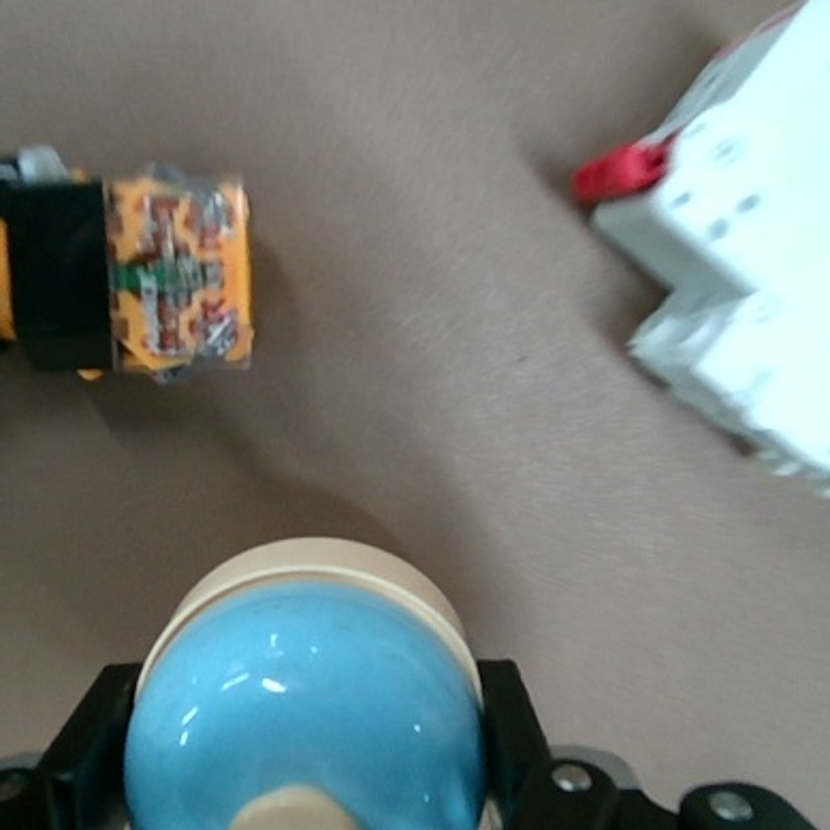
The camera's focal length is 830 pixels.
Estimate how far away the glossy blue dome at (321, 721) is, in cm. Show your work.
Real span ~ 5.4 cm
Endpoints: (131, 721), (481, 721)
Span in the image = 481 - 131 = 350 px
Distance from the camera = focal length * real span / span in the image = 830 * 5.4 / 350 = 12.8 cm
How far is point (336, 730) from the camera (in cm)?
11.5
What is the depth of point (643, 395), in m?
0.172
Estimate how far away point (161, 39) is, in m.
0.160
